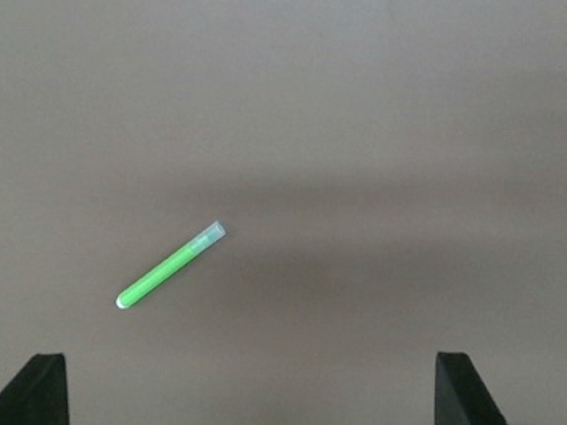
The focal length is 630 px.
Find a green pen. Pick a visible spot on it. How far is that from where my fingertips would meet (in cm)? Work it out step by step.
Where the fingertips would meet: pixel (252, 366), depth ≈ 16.4 cm
Green pen: pixel (169, 268), depth ≈ 61.0 cm
Ahead = object depth - fingertip depth = 61.0 - 16.4 = 44.6 cm
Right of the fingertips ≈ -10.9 cm
Down from the fingertips ≈ 7.2 cm
Straight-line distance = sqrt(ahead^2 + right^2 + down^2) = sqrt(44.6^2 + (-10.9)^2 + 7.2^2) = 46.5 cm
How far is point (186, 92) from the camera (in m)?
0.589
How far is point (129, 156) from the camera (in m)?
0.603
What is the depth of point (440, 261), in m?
0.598
